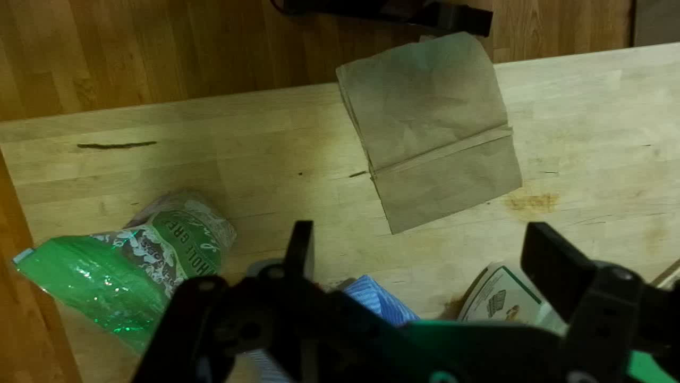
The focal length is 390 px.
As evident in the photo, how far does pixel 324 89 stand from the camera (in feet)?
1.408

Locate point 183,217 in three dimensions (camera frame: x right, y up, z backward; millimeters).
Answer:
(-143, -22, -351)

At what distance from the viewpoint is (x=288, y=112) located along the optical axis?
0.433m

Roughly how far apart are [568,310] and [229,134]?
38.0 cm

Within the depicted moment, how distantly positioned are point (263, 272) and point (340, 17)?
1.181 ft

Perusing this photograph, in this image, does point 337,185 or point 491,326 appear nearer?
point 491,326

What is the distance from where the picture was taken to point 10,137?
42.0 cm

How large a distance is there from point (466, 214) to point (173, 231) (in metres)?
0.333

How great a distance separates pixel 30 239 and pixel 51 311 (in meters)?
0.096

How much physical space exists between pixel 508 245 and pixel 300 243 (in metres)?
0.429

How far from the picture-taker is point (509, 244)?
496 millimetres

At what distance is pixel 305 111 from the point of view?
43.4 cm

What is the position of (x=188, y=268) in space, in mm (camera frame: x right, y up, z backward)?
(-125, -62, -319)

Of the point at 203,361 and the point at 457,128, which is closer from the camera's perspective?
the point at 203,361

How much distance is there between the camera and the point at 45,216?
0.443 metres

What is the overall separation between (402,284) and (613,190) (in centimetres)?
28.8

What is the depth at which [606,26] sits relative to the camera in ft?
1.427

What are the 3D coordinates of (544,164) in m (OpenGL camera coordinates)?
(0.244, 0.035, -0.471)

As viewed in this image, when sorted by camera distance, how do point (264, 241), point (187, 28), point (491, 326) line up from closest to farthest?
1. point (491, 326)
2. point (187, 28)
3. point (264, 241)

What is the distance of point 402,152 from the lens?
1.484 feet

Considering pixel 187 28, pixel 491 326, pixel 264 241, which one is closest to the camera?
pixel 491 326

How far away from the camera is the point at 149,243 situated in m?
0.292

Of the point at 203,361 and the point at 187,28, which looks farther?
the point at 187,28
